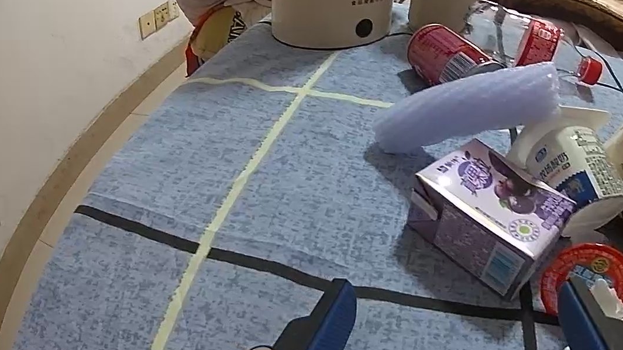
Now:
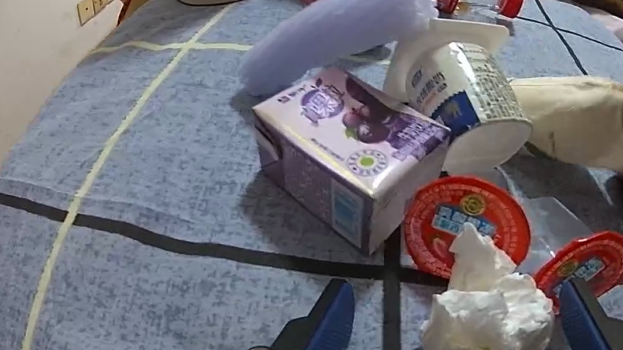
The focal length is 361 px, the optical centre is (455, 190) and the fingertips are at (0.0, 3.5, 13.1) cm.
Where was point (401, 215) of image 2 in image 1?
[535, 269]
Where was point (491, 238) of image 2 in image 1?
[614, 290]
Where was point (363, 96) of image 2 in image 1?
[506, 171]
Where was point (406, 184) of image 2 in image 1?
[548, 247]
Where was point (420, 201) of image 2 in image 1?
[561, 261]
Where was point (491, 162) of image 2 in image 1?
[593, 225]
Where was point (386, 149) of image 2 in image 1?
[535, 220]
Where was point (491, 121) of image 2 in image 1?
[605, 197]
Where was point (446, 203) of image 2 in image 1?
[581, 262]
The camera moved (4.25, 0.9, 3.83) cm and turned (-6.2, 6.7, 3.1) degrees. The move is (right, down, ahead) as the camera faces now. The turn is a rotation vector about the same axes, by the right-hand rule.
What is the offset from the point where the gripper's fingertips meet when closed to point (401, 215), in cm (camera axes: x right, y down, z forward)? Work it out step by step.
In image 1: (535, 269)
Lens distortion: small
Without the rotation = (535, 269) rotated by (6.2, -6.7, -3.1) degrees = (494, 225)
Disparity in x = 494 - 401 = 93 px
Pixels from centre = 494 - 455 = 39 px
Depth = (focal length × move right - pixels from centre × move ahead) / disparity = (361 × 4.25 - 39 × 3.83) / 93 = (1534.25 - 149.37) / 93 = 1384.88 / 93 = 14.9 cm
Right of the camera = (x - centre x) × depth / focal length = (401 - 455) × 14.9 / 361 = -2.2 cm
Down from the camera = (y - centre y) × depth / focal length = (215 - 190) × 14.9 / 361 = 1.0 cm
From the fingertips = (right, down, depth) - fingertips = (-2.2, 1.0, 14.9) - (0.0, 3.5, 13.1) = (-2.2, -2.5, 1.8) cm
Would the fingertips close on that exact spot? no
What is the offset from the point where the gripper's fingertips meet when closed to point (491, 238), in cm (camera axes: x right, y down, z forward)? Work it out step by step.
In image 1: (614, 290)
Lens distortion: too large to triangulate
Depth ≈ 12.6 cm
Right of the camera = (x - centre x) × depth / focal length = (491 - 455) × 12.6 / 361 = 1.3 cm
Down from the camera = (y - centre y) × depth / focal length = (238 - 190) × 12.6 / 361 = 1.7 cm
From the fingertips = (right, down, depth) - fingertips = (1.3, 1.7, 12.6) - (0.0, 3.5, 13.1) = (1.3, -1.8, -0.5) cm
Would the fingertips close on that exact spot? no
